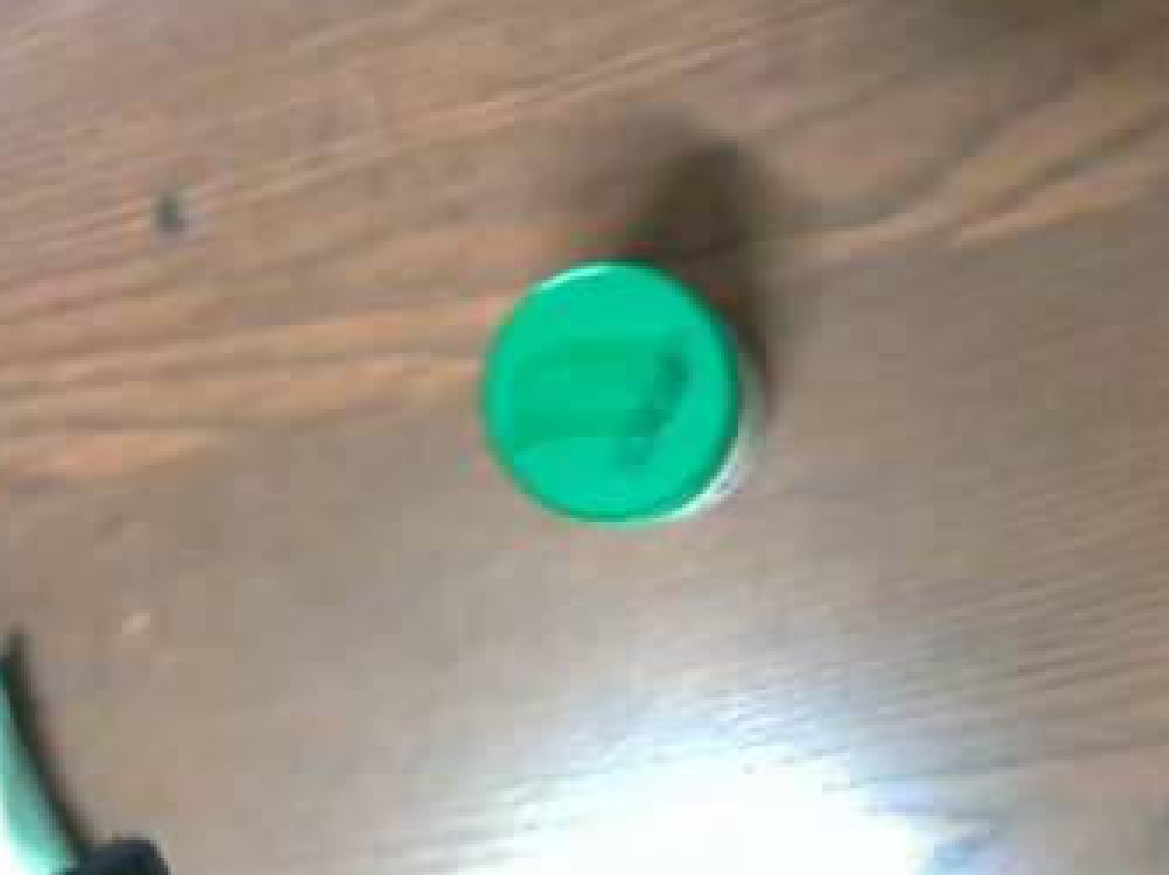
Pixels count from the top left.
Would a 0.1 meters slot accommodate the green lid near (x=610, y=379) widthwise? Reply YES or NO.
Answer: YES.
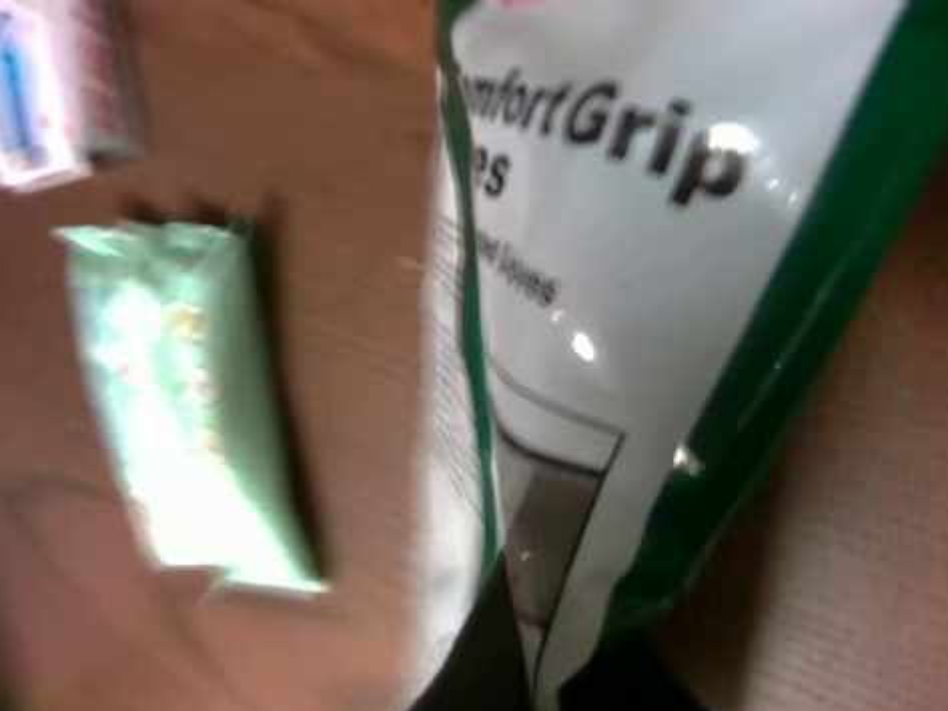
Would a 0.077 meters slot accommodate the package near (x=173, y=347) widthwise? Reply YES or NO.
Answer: YES.
